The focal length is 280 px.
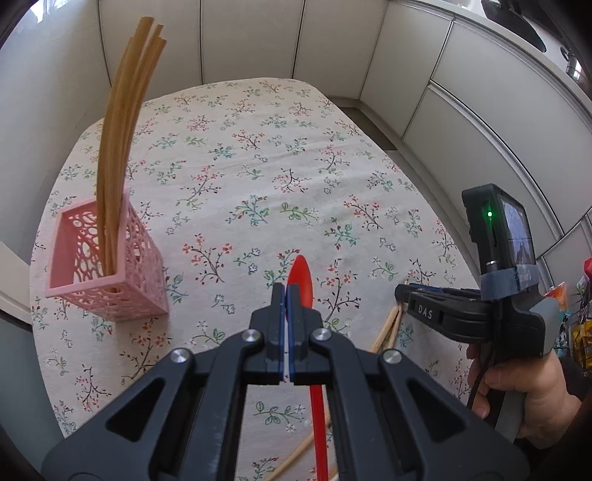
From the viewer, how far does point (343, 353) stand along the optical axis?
0.199 ft

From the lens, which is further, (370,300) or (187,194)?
(187,194)

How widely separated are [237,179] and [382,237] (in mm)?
198

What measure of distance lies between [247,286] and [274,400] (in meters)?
0.111

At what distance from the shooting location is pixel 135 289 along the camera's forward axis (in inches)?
4.91

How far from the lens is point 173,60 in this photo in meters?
0.598

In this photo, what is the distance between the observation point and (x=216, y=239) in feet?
0.767

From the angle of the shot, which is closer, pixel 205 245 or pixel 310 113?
pixel 205 245

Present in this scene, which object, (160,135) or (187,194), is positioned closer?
(187,194)

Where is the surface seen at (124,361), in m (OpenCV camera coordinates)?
(-0.152, 0.122, 0.149)

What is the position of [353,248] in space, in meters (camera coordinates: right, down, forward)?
(0.077, 0.018, 0.251)

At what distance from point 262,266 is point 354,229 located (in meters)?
0.119

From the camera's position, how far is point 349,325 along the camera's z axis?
204mm

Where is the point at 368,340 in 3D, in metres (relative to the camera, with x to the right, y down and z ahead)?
(0.082, 0.107, 0.197)

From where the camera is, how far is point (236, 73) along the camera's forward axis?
74.9 centimetres

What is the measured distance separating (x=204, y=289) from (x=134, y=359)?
0.104 m

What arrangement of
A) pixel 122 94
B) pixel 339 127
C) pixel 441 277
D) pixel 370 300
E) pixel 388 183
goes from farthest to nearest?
1. pixel 339 127
2. pixel 388 183
3. pixel 441 277
4. pixel 370 300
5. pixel 122 94

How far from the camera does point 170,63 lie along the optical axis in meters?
0.604

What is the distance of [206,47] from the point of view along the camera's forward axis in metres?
0.605

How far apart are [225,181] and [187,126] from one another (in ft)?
0.531

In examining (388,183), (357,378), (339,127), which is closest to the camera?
(357,378)

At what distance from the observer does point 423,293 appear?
0.494 feet

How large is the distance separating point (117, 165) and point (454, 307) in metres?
0.219
